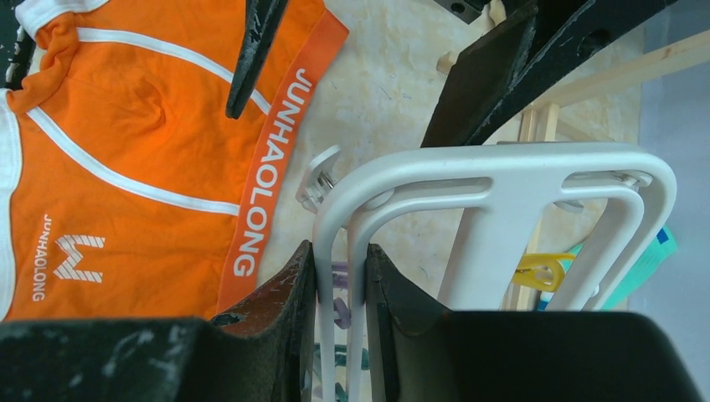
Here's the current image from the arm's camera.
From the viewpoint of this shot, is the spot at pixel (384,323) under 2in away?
no

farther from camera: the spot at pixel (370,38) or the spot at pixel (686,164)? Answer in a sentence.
It would be the spot at pixel (686,164).

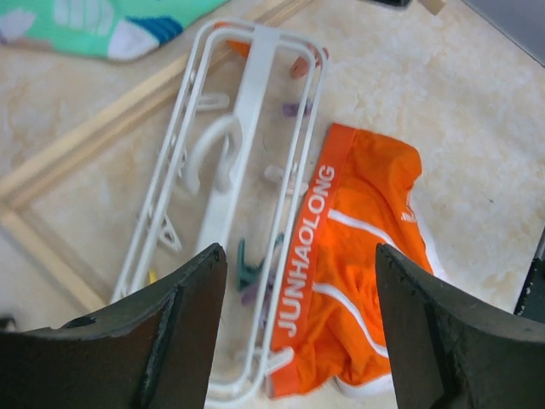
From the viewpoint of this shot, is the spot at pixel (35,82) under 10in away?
no

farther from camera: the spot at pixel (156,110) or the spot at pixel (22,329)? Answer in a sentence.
It would be the spot at pixel (156,110).

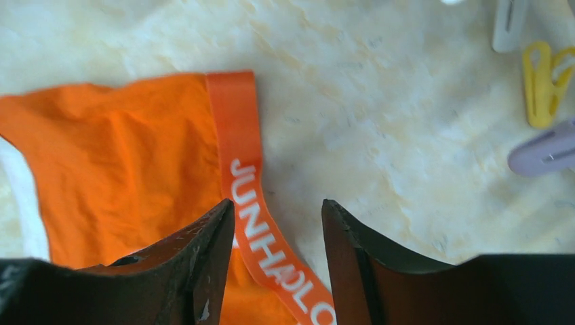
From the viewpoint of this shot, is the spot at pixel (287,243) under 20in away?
yes

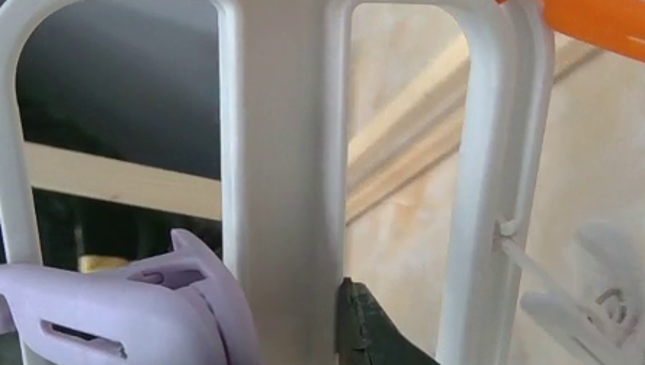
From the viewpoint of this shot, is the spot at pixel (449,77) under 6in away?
no

